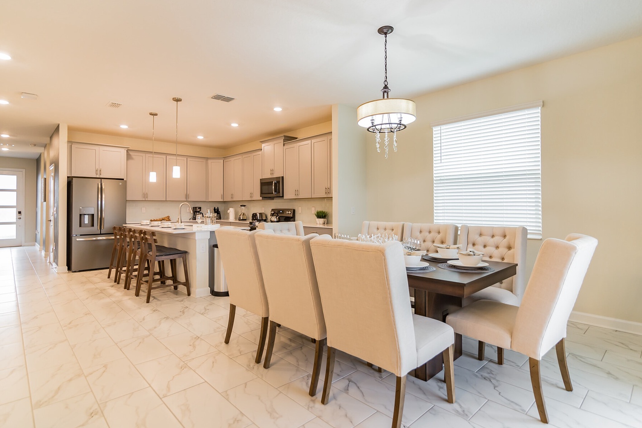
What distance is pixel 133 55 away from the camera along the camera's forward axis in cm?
305

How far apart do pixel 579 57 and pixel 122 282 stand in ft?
20.8

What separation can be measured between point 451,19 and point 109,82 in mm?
3620

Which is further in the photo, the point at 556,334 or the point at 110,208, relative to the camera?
the point at 110,208

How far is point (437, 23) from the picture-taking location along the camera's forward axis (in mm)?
2707

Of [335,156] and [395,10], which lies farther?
[335,156]

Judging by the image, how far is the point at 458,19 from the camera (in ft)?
8.73

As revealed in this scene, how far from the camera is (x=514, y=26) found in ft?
9.12

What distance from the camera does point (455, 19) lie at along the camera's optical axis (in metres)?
2.66

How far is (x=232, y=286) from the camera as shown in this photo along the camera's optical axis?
263cm

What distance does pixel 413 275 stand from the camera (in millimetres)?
1986

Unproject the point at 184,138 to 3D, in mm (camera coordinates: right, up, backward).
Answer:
(-2838, 1581, -6806)

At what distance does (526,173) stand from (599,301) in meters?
1.39

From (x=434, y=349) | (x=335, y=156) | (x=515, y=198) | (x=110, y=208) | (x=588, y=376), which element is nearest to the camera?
(x=434, y=349)

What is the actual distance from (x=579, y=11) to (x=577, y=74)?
0.94m

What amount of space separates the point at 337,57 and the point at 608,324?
359 cm

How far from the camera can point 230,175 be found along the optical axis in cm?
740

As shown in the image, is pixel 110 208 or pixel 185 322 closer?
pixel 185 322

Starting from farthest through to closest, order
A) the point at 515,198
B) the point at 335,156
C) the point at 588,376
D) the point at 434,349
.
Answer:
the point at 335,156 > the point at 515,198 > the point at 588,376 > the point at 434,349

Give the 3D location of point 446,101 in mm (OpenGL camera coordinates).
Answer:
(1583, 1423, -4255)

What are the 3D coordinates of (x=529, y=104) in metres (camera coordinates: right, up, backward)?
(2.20, 1.17, -3.59)

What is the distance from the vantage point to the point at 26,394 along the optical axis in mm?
2000

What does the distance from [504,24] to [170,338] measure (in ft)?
12.5
